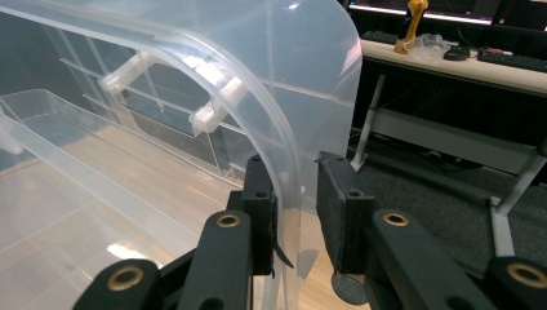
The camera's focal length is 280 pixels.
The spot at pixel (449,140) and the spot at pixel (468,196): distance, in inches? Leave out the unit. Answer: 14.7
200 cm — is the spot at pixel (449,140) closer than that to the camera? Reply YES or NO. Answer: YES
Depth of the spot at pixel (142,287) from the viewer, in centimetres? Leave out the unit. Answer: 5.3
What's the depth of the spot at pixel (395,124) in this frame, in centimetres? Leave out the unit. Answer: 148.0
